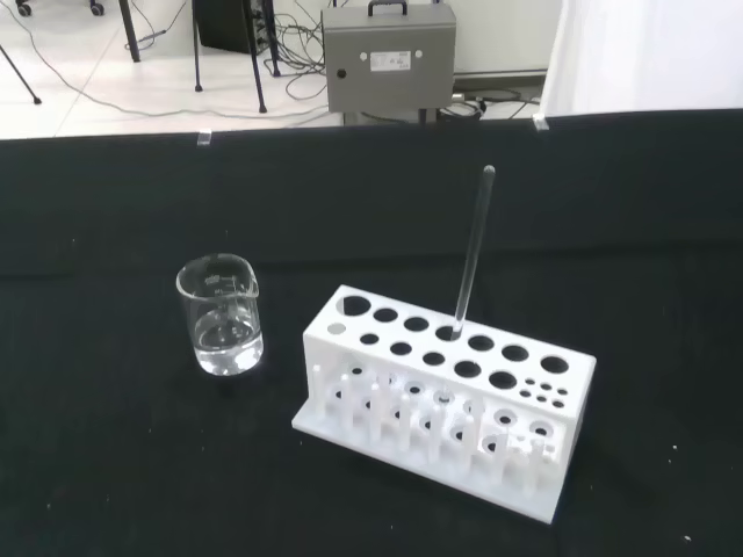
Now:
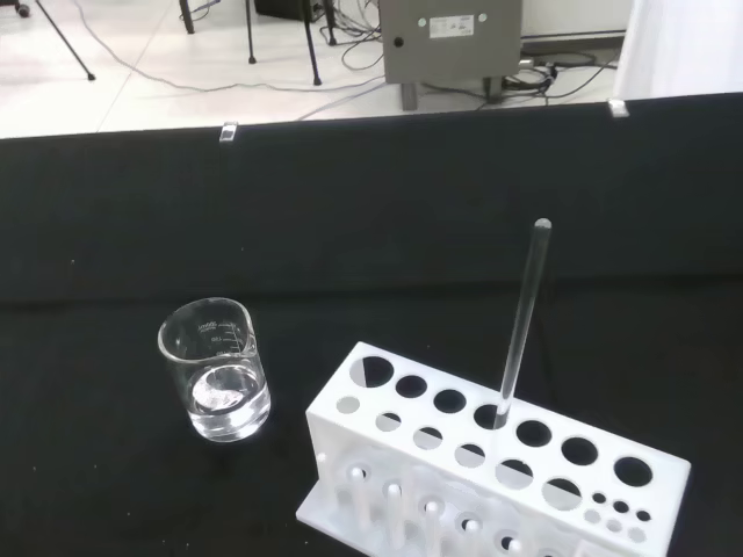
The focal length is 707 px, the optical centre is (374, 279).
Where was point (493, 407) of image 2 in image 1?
[450, 328]
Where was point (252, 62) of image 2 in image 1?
[198, 90]
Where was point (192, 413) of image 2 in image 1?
[198, 350]
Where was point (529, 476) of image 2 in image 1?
[479, 370]
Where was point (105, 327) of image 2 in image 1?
[111, 292]
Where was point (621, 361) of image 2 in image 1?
[546, 310]
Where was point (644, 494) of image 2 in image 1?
[563, 378]
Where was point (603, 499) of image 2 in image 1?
[532, 382]
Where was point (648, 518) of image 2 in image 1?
[565, 393]
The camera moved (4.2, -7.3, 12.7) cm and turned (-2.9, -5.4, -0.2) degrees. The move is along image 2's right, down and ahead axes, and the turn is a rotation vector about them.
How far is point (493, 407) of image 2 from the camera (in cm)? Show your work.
Same point in image 1: (450, 328)
Lens distortion: small
Corrected for the turn = (450, 328) rotated by (2.9, 5.4, 0.2) degrees = (518, 293)
Shift in y = 293 - 407 = -114 px
Pixels from centre = 293 - 279 = 14 px
Depth = (focal length * move down - pixels from centre * move ahead) / shift = (707 * (-7.3) - 14 * 12.7) / (-114) = (-5161.1 - 177.8) / (-114) = -5338.9 / (-114) = 46.8 cm
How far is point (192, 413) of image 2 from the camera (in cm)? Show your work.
Same point in image 1: (198, 350)
Lens distortion: small
Corrected for the turn = (198, 350) rotated by (2.9, 5.4, 0.2) degrees = (268, 313)
Shift in y = 313 - 413 = -100 px
Pixels from centre = 313 - 279 = 34 px
Depth = (focal length * move down - pixels from centre * move ahead) / shift = (707 * (-7.3) - 34 * 12.7) / (-100) = (-5161.1 - 431.8) / (-100) = -5592.9 / (-100) = 55.9 cm
